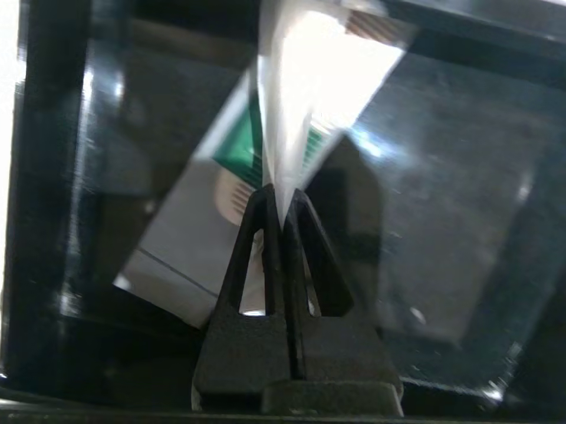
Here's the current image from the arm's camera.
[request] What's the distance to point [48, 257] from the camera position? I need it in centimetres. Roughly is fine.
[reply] It's roughly 14 cm from the lens.
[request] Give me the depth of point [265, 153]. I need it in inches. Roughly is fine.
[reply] I'd estimate 6 in.
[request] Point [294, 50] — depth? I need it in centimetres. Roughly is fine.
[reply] Maybe 13 cm.
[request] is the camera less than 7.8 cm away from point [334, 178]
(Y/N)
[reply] N.
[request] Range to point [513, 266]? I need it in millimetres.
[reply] The depth is 167 mm.
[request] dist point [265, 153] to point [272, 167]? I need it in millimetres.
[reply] 10 mm
